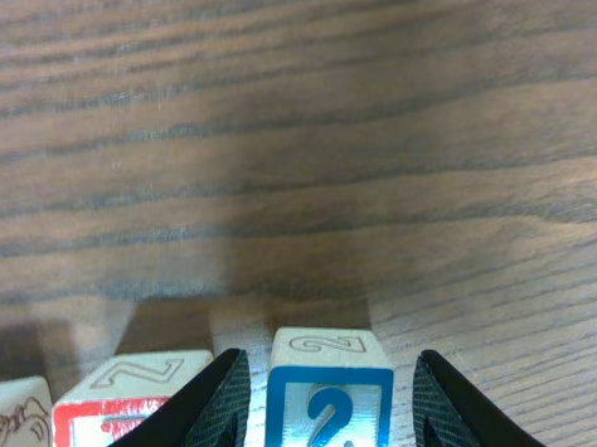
How long is a straight line from the fingertips to the cube at pixel (331, 377)?
0.2 cm
